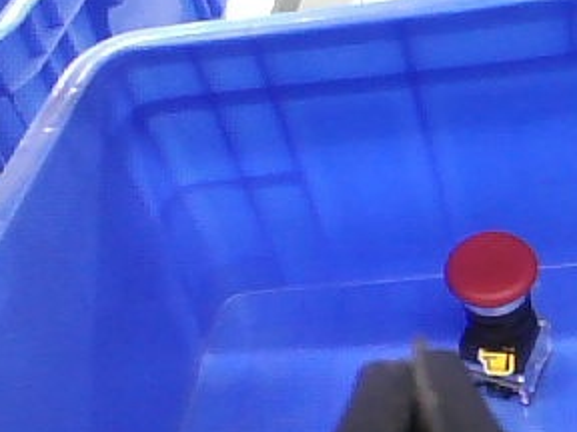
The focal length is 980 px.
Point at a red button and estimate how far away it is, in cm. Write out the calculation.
Pixel: (491, 269)
Opposite edges: (445, 270), (537, 270)
Apparent size = 537 − 445 = 92 px
Physical size ≈ 3.8 cm
Depth = focal length × physical size / apparent size = 980 × 3.8 / 92 = 40.5 cm
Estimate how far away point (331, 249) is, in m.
0.501
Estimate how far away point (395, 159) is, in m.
0.458
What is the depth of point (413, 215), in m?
0.481
